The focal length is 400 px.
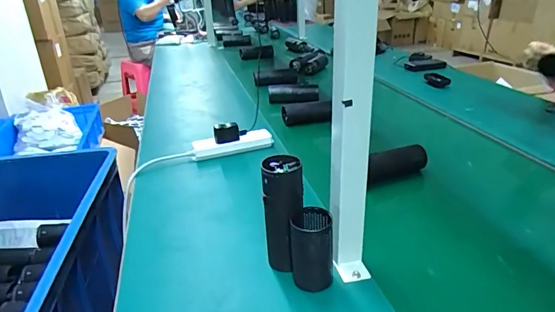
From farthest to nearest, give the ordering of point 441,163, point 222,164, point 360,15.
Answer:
point 441,163 > point 222,164 > point 360,15

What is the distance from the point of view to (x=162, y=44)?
7.937 feet

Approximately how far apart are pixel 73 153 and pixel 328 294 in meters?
0.707

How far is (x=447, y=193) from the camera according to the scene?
1.272 metres

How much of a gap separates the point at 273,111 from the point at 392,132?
521 millimetres

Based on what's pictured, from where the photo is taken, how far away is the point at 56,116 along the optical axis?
1.789 meters

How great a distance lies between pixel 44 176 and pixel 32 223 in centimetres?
11.8

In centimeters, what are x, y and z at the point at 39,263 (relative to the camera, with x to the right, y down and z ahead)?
(-51.1, 23.2, 86.6)

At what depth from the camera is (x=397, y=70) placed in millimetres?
1583

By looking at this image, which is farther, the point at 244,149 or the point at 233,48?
the point at 233,48

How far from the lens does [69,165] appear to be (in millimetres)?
942

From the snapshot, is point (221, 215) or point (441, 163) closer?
point (221, 215)

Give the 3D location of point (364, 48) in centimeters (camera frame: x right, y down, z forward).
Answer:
(9.5, -11.8, 44.1)

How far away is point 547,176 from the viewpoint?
3.389 ft

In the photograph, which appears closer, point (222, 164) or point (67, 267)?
point (67, 267)

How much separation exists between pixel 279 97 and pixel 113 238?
2.204 ft

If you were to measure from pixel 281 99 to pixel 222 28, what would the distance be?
1.462 m

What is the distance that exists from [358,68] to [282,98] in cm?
84.9

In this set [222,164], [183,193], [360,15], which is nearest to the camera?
[360,15]

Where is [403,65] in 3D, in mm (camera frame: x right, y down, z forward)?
(495, -357, 1585)

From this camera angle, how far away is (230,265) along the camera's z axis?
1.980 ft

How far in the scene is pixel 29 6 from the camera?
2.101m

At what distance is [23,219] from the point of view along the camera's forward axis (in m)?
0.959
